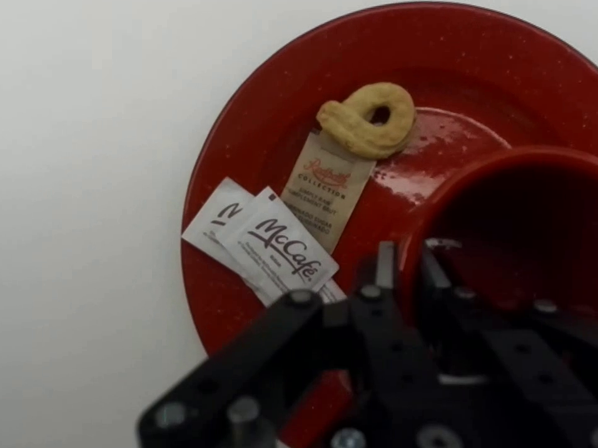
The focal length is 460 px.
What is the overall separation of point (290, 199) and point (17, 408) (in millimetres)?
214

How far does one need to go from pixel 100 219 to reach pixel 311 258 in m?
0.133

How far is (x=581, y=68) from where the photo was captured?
0.239 metres

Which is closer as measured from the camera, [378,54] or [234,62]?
[378,54]

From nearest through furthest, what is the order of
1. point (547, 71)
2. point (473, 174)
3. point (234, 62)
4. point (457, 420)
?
point (457, 420) < point (473, 174) < point (547, 71) < point (234, 62)

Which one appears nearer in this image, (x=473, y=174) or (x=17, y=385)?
(x=473, y=174)

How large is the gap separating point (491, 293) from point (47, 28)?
30.4cm

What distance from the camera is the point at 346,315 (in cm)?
12.2

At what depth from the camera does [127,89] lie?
0.935ft

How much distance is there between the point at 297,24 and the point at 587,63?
16.1cm

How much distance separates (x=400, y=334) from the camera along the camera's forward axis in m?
0.103

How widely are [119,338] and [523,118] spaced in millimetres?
270

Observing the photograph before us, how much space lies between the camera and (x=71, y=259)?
0.287 meters

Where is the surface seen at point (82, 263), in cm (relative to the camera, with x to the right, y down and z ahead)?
(-13.3, 2.5, 28.6)

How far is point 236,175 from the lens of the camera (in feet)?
0.856

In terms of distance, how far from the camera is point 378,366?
0.309 ft

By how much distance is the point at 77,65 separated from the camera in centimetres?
28.9

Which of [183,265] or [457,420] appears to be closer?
[457,420]

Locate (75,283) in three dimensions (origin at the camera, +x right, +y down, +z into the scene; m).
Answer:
(-0.137, 0.037, 0.287)

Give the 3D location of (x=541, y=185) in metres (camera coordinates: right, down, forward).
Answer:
(0.094, -0.015, 0.174)

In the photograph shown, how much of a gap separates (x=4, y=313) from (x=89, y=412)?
8.1 cm

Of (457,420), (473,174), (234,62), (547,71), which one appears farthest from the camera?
(234,62)

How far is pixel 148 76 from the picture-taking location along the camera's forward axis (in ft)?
0.930
